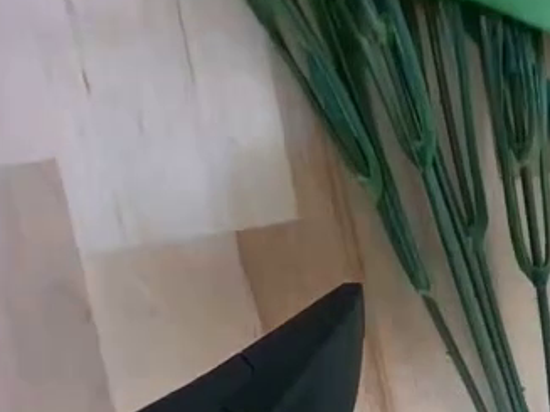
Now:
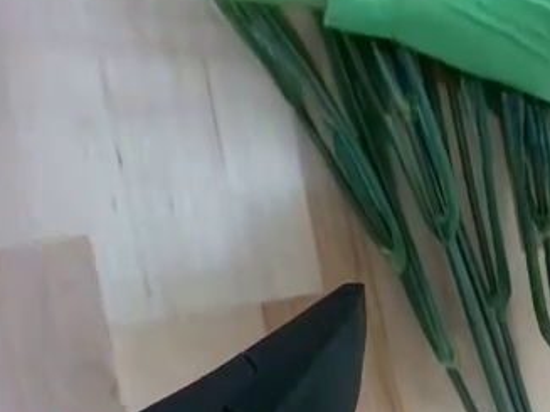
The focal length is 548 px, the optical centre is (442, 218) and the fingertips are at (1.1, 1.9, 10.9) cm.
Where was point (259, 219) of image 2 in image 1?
[235, 148]
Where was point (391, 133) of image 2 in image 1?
[366, 56]
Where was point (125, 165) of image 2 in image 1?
[92, 90]
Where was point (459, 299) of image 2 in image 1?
[435, 227]
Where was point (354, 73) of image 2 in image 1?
out of view
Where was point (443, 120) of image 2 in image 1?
[420, 43]
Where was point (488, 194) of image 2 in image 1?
[465, 119]
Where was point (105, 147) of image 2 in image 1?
[70, 71]
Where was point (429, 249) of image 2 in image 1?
[405, 173]
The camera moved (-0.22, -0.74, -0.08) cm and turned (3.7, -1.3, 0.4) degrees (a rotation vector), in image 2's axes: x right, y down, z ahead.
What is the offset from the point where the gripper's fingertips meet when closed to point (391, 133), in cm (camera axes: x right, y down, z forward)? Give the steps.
In image 1: (366, 56)
Lens distortion: small
With the camera's turn undone = (366, 56) rotated by (-3.7, 1.3, -0.4) degrees = (379, 95)
Parallax in y = 95 - 133 = -38 px
Pixels from centre = 95 - 218 = -123 px
Depth = (focal length × move down - pixels from centre × move ahead) / parallax = (548 × (-0.74) - (-123) × (-0.08)) / (-38) = (-405.52 - 9.84) / (-38) = -415.36 / (-38) = 10.9 cm
Right of the camera = (x - centre x) × depth / focal length = (391 - 442) × 10.9 / 548 = -1.0 cm
Down from the camera = (y - centre y) × depth / focal length = (133 - 218) × 10.9 / 548 = -1.7 cm
From the fingertips = (right, down, depth) - fingertips = (-1.0, -1.7, 10.9) - (1.1, 1.9, 10.9) = (-2.1, -3.6, 0.0) cm
Between the fingers? no
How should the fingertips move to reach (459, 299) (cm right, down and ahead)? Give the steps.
In image 1: (435, 227)
Lens distortion: small
With the camera's turn undone = (435, 227) rotated by (-3.7, 1.3, -0.4) degrees = (448, 262)
Parallax in y = 262 - 299 = -37 px
Pixels from centre = 262 - 218 = 44 px
Depth = (focal length × move down - pixels from centre × move ahead) / parallax = (548 × (-0.74) - 44 × (-0.08)) / (-37) = (-405.52 - (-3.52)) / (-37) = -402 / (-37) = 10.9 cm
Right of the camera = (x - centre x) × depth / focal length = (459 - 442) × 10.9 / 548 = 0.3 cm
Down from the camera = (y - centre y) × depth / focal length = (299 - 218) × 10.9 / 548 = 1.6 cm
From the fingertips = (right, down, depth) - fingertips = (0.3, 1.6, 10.9) - (1.1, 1.9, 10.9) = (-0.8, -0.3, 0.0) cm
Between the fingers? yes
